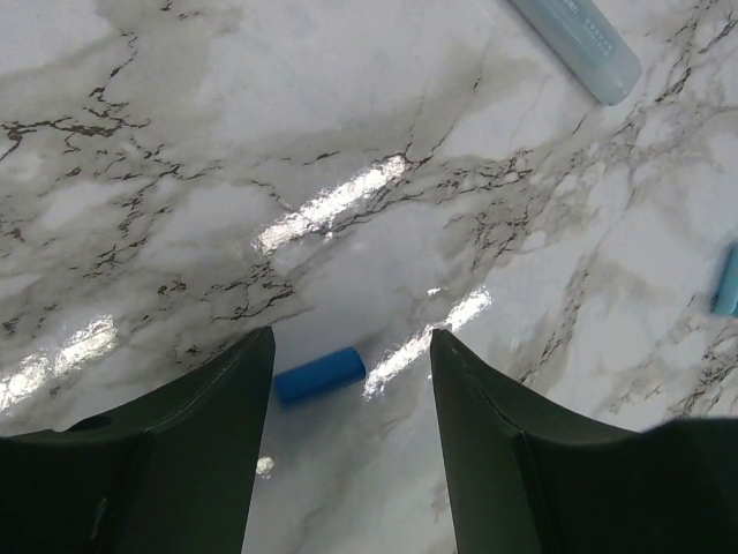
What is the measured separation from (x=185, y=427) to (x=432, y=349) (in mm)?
88

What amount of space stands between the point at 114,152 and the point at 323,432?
0.114m

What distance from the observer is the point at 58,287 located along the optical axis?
13.2 centimetres

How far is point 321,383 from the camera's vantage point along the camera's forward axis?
156 mm

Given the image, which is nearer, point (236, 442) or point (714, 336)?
point (236, 442)

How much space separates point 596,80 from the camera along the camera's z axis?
193mm

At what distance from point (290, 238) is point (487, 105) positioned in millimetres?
97

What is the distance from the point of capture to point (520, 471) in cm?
5.9

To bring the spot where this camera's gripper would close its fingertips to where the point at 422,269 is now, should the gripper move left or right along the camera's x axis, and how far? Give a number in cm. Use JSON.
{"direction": "right", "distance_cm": 2.6}

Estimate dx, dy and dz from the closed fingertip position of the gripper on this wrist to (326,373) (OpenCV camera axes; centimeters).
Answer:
(-0.9, 1.3, 0.8)

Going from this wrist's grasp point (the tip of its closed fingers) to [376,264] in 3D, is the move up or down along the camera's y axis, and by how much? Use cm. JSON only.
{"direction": "up", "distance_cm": 2.5}

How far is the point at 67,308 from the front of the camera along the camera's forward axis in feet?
0.436

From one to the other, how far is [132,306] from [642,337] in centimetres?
22.2

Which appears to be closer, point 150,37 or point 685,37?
point 150,37

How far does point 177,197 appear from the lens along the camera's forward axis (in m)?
0.142

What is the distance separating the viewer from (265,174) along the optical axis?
15.2 cm

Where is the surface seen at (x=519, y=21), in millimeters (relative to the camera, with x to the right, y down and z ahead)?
(61, -108, 185)

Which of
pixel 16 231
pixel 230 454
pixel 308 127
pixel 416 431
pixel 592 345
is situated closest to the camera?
pixel 230 454

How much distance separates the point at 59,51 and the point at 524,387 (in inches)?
6.12

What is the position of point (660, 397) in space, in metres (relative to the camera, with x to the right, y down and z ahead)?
(0.145, 0.058, 0.225)

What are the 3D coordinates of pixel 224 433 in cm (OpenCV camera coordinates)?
(-3.3, 3.3, 10.0)

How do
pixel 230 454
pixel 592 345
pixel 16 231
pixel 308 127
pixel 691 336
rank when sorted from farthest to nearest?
pixel 691 336, pixel 592 345, pixel 308 127, pixel 16 231, pixel 230 454

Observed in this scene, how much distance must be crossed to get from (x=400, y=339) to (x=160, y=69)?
0.121 m

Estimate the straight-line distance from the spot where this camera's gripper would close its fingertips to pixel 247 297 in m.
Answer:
0.038

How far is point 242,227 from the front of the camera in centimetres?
15.0

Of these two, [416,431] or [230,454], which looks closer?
[230,454]

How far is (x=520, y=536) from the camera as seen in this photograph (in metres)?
0.066
